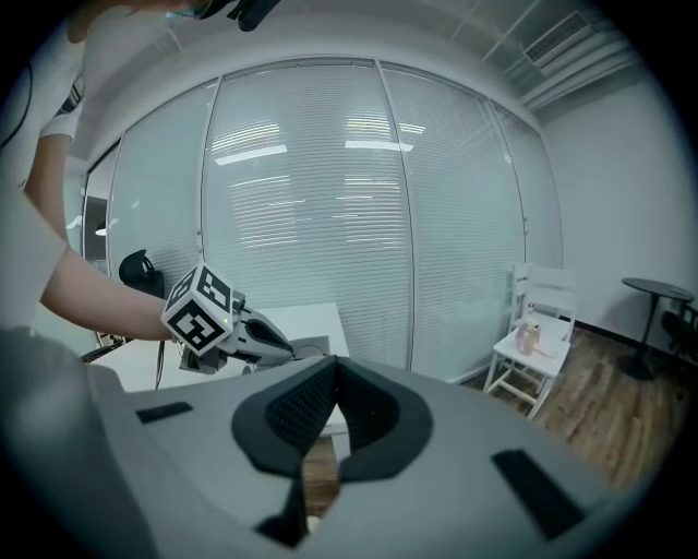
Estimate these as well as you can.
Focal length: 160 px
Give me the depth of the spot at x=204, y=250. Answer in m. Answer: Roughly 0.691 m
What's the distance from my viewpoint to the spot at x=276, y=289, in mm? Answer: Roughly 759 mm
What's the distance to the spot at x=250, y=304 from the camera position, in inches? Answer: Roughly 29.6 in
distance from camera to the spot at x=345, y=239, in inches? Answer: Roughly 30.2 in
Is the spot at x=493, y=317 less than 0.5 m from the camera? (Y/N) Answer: N
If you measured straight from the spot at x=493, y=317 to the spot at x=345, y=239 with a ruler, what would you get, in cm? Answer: Roughly 118.0 cm
